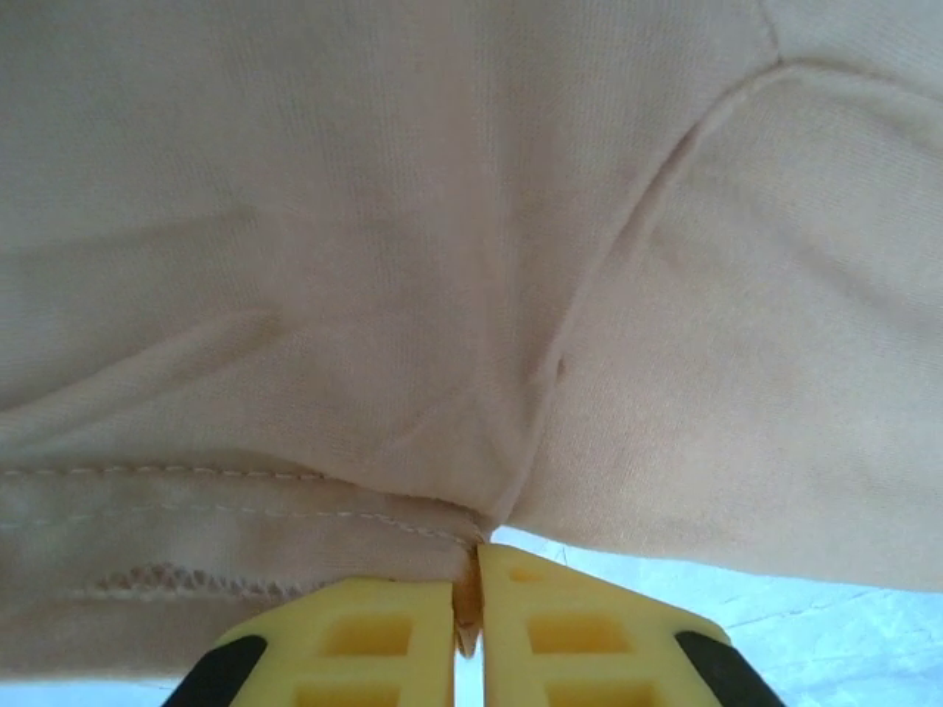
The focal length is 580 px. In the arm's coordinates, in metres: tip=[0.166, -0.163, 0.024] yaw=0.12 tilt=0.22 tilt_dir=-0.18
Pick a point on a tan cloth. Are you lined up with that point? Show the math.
Tan cloth: at (568, 271)
Spot straight below the gripper: (459, 543)
Error right in the image ≈ 0.017 m
Error up in the image ≈ 0.046 m
Image right, in the arm's axes = (cos(yaw), sin(yaw)) = (cos(0.12), sin(0.12)) = (0.993, 0.120)
Image up, in the arm's axes = (-sin(yaw), cos(yaw)) = (-0.120, 0.993)
Move = error right × image right + error up × image up = 0.017 × (0.993, 0.120) + 0.046 × (-0.120, 0.993) = (0.011, 0.048) m
New position = tip + move = (0.166, -0.163) + (0.011, 0.048) = (0.177, -0.115) m
Length of the move = √(0.011² + 0.048²) = 0.049 m
Lined up (within 0.02 m)? 0.049 ≥ 0.02, so no
